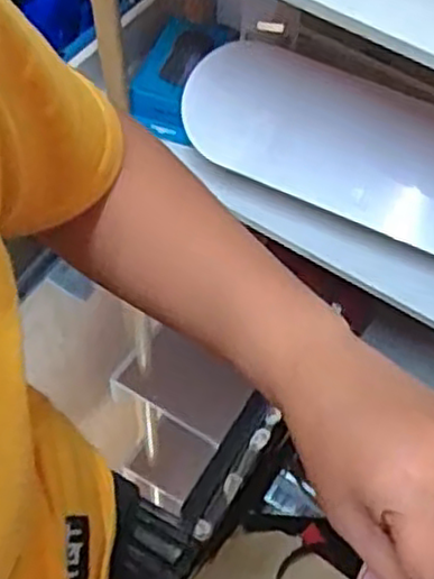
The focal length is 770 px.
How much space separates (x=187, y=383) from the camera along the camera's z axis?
1.315 metres

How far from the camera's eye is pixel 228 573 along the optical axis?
2.936 ft

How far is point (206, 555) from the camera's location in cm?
91.3

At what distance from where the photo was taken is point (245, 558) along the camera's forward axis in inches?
35.56

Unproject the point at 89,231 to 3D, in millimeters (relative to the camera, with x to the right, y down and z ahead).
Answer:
(-69, -32, 434)

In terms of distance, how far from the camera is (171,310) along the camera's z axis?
41.7cm

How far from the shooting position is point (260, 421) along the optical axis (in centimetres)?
85.7

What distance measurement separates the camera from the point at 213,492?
0.801 m

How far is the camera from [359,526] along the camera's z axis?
0.333 metres

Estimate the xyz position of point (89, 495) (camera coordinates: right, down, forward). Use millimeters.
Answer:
(-78, 127, 497)

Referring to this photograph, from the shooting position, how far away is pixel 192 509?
80.0 centimetres

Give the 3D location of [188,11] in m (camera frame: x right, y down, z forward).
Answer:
(-0.035, -0.368, 1.015)
